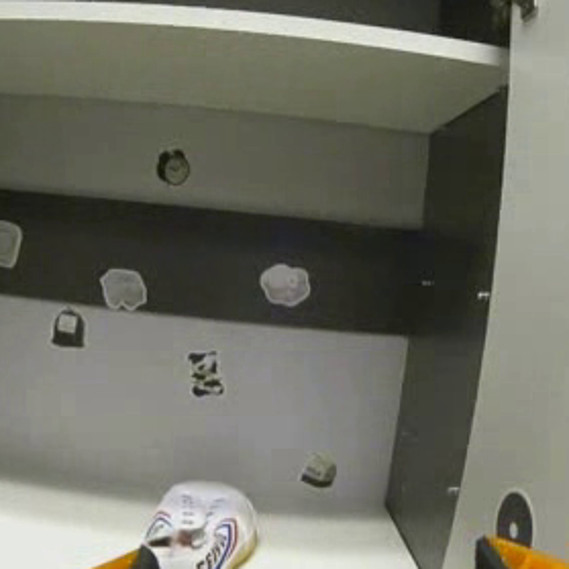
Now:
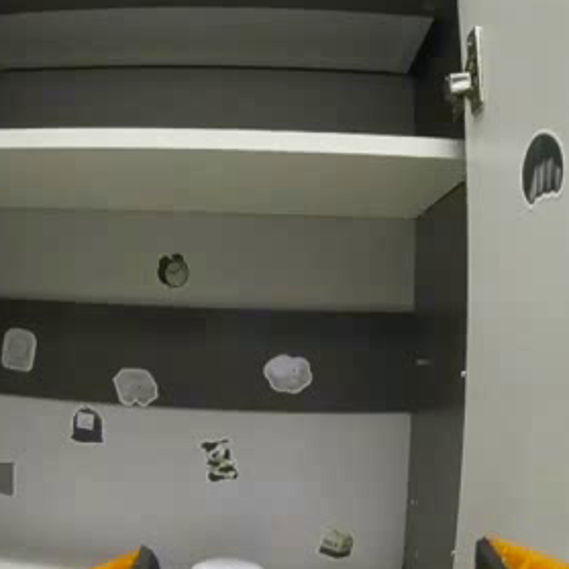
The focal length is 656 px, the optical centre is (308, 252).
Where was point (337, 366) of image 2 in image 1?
[337, 280]
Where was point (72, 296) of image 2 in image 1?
[64, 189]
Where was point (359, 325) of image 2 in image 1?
[364, 239]
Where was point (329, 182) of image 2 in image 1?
[355, 83]
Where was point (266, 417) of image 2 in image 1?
[258, 330]
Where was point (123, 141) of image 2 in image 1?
[140, 17]
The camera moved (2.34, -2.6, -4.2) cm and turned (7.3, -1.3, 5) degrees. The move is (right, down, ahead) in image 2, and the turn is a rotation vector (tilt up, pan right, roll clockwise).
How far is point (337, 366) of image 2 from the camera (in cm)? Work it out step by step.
Match in image 1: (337, 280)
Lens distortion: too large to triangulate
Estimated depth: about 83.6 cm
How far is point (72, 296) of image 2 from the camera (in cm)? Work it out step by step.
Match in image 1: (64, 189)
Lens distortion: too large to triangulate
Estimated depth: about 82.4 cm
